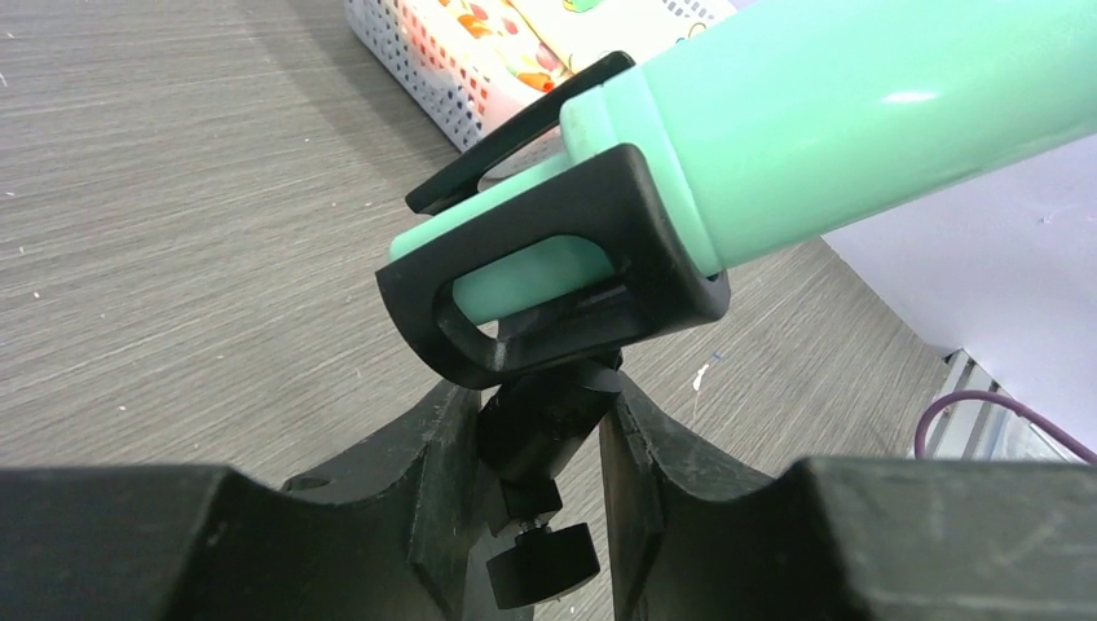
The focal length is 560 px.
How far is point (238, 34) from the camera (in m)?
0.397
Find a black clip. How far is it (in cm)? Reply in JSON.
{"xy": [595, 203], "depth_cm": 7.1}
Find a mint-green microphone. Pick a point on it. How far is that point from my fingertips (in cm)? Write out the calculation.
Where the fingertips would meet: at (538, 381), depth ≈ 14.9 cm
Mint-green microphone: at (832, 106), depth ≈ 6.4 cm
Forward = object depth − fingertip depth = 6.4 − 14.9 = -8.5 cm
Right of the fingertips ≈ 3.5 cm
Down from the fingertips ≈ -4.2 cm
Total distance = √(forward² + right² + down²) = √((-8.5)² + 3.5² + (-4.2)²) = 10.1 cm
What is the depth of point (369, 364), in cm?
30.1
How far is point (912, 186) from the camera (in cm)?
6.8
